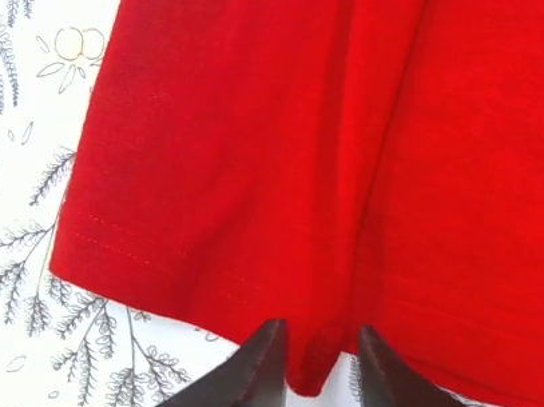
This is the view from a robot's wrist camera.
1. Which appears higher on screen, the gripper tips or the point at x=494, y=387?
the gripper tips
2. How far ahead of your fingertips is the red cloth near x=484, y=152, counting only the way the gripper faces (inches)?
1.8
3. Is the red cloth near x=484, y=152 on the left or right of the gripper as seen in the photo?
right
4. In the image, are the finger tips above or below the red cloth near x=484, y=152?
below
